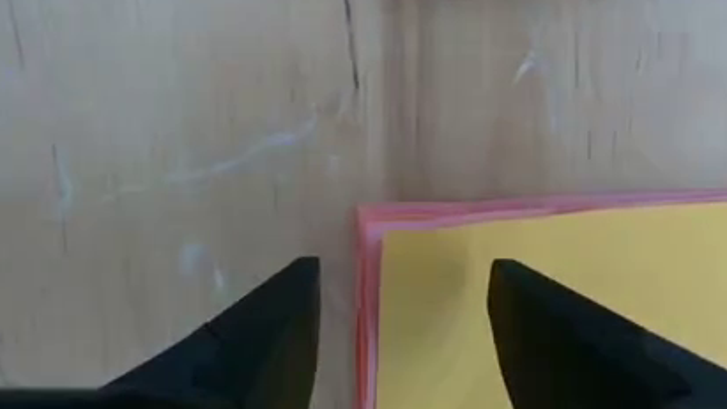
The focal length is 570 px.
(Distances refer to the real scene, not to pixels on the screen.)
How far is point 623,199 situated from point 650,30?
0.124ft

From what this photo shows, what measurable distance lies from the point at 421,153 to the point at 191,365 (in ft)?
0.23

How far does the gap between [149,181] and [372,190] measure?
4.4cm

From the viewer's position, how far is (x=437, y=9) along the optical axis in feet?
0.38

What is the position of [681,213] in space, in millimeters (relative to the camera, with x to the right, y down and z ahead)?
(73, 2, 132)

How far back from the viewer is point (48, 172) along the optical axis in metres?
0.11

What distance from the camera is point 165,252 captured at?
112mm

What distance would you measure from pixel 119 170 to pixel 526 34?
0.09 metres

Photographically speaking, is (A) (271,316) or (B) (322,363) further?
(B) (322,363)

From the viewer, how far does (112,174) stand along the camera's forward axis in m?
0.11

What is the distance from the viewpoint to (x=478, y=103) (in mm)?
121

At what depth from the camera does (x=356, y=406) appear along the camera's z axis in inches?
4.95

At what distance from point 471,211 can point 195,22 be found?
0.223 feet

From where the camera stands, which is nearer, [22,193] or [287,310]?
[287,310]

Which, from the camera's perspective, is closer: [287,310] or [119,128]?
[287,310]

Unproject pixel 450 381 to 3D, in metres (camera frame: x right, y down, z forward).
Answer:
(0.019, 0.039, 0.128)

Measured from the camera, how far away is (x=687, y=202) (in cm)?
13.2

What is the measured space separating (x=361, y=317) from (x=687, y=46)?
0.310ft

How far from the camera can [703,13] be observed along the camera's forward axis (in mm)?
127

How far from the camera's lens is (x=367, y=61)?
0.376 feet

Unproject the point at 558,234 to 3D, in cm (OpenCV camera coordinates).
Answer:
(4.3, 0.7, 12.7)
